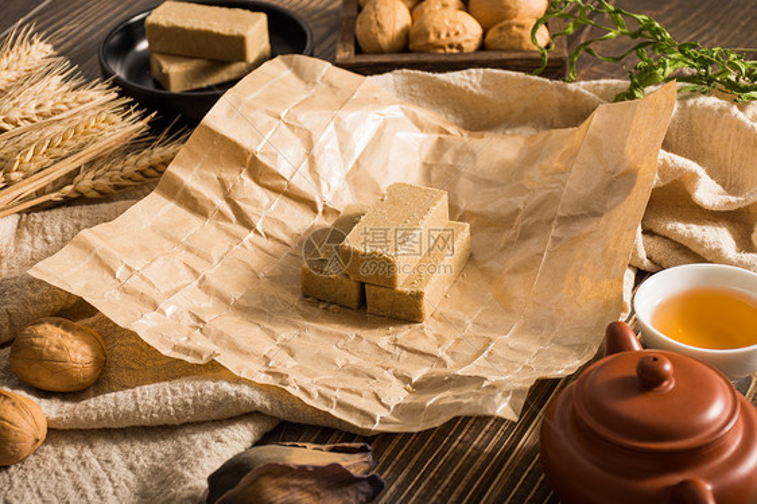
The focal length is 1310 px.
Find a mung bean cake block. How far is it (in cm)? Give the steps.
Pixel: (198, 70)
Opposite edges: (151, 72), (270, 55)
Apparent size = √((270 - 151)² + (72 - 55)²) = 120 px
Real size ≈ 7.1 cm
Depth = focal length × real size / apparent size = 1310 × 7.1 / 120 = 77.5 cm
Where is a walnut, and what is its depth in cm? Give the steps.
Pixel: (58, 355)
Opposite edges: (11, 352), (104, 359)
Apparent size = √((104 - 11)² + (359 - 352)²) = 93 px
Real size ≈ 4.2 cm
Depth = focal length × real size / apparent size = 1310 × 4.2 / 93 = 59.2 cm
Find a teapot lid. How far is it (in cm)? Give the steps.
Pixel: (655, 400)
Opposite edges: (575, 395), (738, 407)
Apparent size = √((738 - 575)² + (407 - 395)²) = 163 px
Real size ≈ 6.3 cm
Depth = focal length × real size / apparent size = 1310 × 6.3 / 163 = 50.6 cm
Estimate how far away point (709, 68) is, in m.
0.714
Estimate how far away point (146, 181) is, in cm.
72.1
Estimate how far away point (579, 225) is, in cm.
65.9
